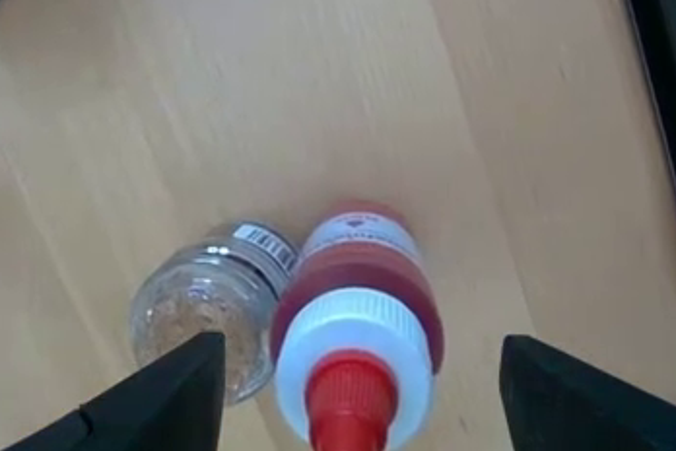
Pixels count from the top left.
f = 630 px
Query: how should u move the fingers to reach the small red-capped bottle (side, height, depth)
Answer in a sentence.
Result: It's 0.1cm to the left, 0.8cm up and 0.3cm back.
